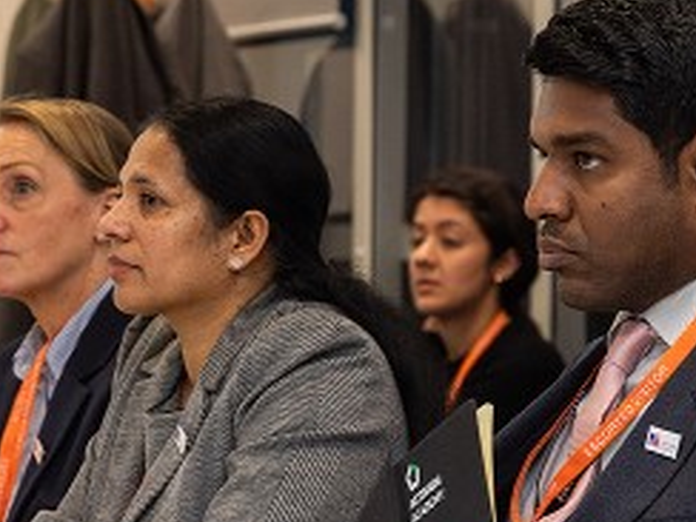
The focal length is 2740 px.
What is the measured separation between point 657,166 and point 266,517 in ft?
2.06

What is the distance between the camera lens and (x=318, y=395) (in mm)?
3293

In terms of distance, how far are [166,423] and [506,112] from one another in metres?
3.02

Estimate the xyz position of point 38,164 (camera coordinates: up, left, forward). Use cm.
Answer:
(15, 46, 412)

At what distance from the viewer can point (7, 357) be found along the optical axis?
4085 millimetres

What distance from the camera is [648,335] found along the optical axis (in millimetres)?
2932

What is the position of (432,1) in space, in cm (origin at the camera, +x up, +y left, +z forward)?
(62, -20, 662)

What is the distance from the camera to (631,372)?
9.63 ft

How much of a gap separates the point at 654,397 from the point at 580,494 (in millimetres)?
124

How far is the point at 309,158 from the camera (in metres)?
3.61

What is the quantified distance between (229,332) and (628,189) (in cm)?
69

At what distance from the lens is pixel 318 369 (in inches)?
131

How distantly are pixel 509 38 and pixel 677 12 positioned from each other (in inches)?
134

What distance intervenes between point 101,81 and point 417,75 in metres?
0.96

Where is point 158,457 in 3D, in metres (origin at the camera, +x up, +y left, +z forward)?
(-0.25, 0.24, 3.48)

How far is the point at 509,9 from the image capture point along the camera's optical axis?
642cm

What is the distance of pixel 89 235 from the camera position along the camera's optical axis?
4.08m

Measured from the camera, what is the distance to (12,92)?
20.5 feet
